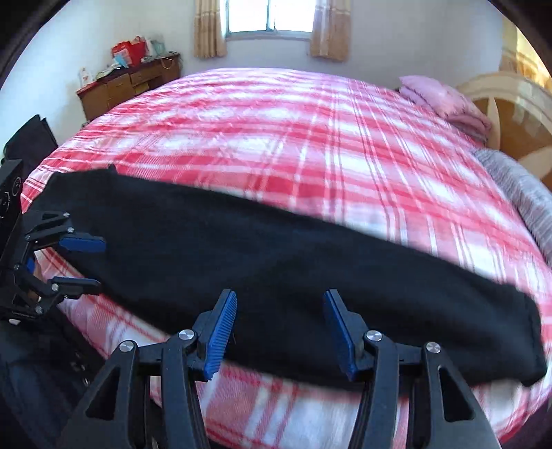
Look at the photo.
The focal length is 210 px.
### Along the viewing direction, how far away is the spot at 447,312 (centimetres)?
12.1 cm

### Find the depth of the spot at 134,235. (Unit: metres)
0.201 m

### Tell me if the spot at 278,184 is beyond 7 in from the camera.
Yes

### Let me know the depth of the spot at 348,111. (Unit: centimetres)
49.7 cm

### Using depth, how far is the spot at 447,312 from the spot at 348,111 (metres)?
0.564 m

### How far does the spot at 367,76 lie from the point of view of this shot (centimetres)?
152.2 cm

